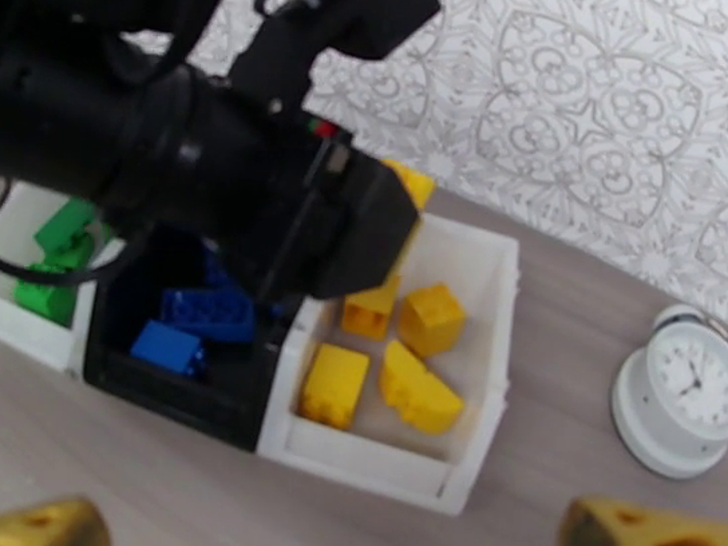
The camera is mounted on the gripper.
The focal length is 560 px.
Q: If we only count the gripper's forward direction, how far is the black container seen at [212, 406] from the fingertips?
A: 7.0 in
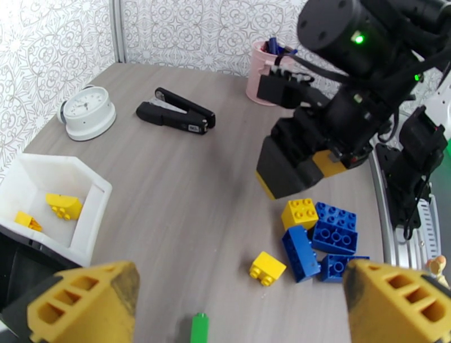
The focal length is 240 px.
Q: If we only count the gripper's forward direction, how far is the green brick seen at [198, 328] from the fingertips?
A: 1.2 in
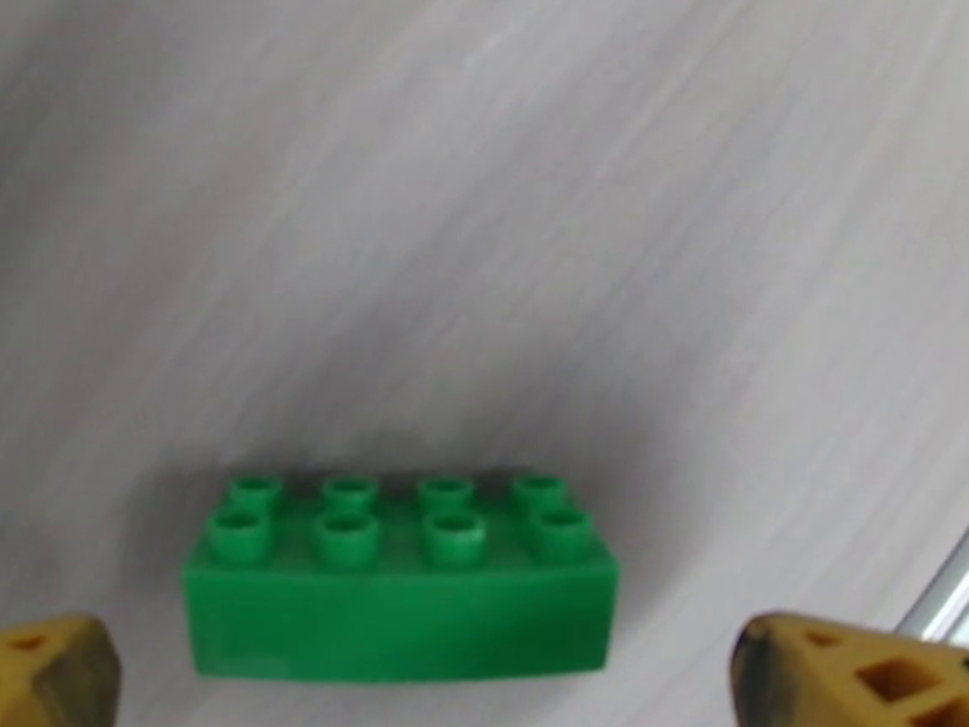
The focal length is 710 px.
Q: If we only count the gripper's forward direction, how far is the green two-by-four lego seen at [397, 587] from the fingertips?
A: 0.3 in
